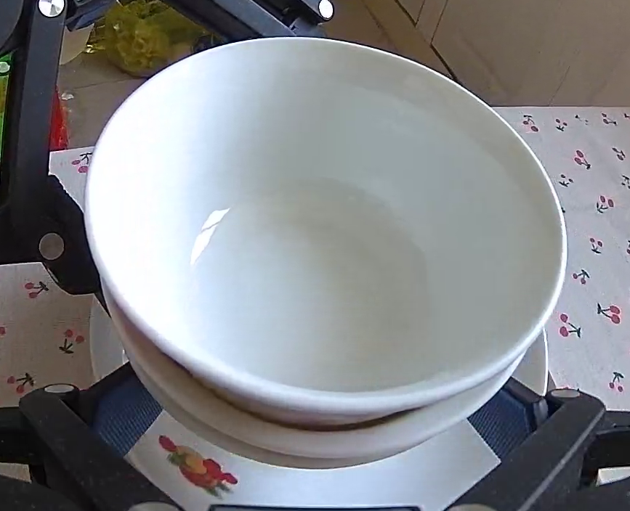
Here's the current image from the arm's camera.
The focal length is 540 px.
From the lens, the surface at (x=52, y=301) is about 0.233 m away.
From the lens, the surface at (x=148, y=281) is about 0.120 m away.
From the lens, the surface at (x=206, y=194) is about 0.142 m away.
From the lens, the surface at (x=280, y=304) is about 0.139 m away.
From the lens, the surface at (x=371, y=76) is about 0.143 m away.
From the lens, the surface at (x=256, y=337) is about 0.133 m away.
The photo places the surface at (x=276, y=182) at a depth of 0.152 m.
